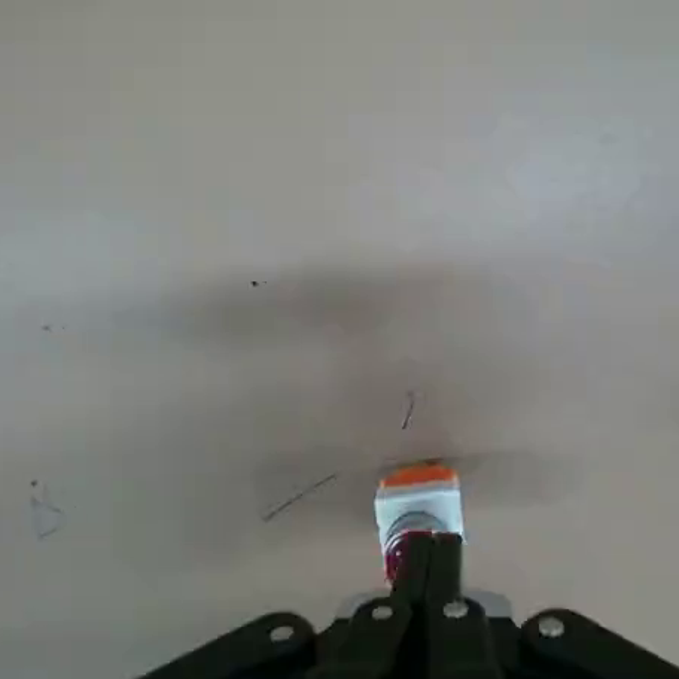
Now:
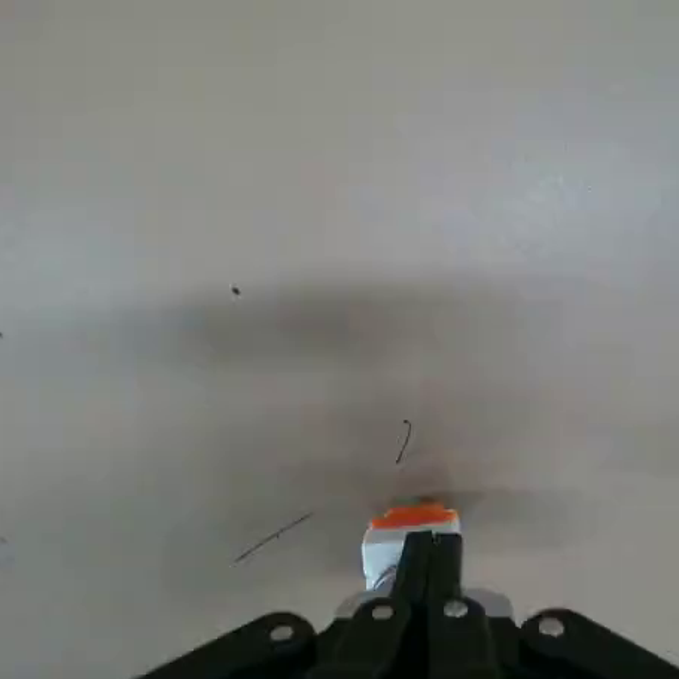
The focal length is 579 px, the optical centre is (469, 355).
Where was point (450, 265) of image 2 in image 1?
[446, 250]
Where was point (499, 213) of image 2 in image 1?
[489, 201]
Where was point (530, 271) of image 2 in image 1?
[519, 253]
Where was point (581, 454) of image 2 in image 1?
[570, 417]
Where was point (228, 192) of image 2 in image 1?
[242, 190]
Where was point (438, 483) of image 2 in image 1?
[442, 446]
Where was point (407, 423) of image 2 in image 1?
[410, 395]
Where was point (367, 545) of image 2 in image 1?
[379, 501]
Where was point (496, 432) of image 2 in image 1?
[493, 399]
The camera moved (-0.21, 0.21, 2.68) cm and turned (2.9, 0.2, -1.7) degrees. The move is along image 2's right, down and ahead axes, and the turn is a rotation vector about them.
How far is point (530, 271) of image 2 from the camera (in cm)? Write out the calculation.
In image 1: (519, 253)
Lens distortion: small
Without the rotation = (519, 253) rotated by (-2.9, -0.2, 1.7) degrees = (519, 284)
Shift in y = 284 - 271 = 13 px
Pixels from centre = 284 - 355 = -71 px
Depth = (focal length · move down - pixels from centre · move ahead) / shift = (579 · 0.21 - (-71) · 2.68) / 13 = (121.59 - (-190.28)) / 13 = 311.87 / 13 = 24.0 cm
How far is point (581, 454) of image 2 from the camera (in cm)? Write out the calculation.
In image 1: (570, 417)
Lens distortion: small
Without the rotation = (570, 417) rotated by (-2.9, -0.2, 1.7) degrees = (566, 450)
Shift in x = 566 - 581 = -15 px
Pixels from centre = 566 - 469 = 97 px
Depth = (focal length · move right - pixels from centre · move ahead) / shift = (579 · (-0.21) - 97 · 2.68) / (-15) = (-121.59 - 259.96) / (-15) = -381.55 / (-15) = 25.4 cm
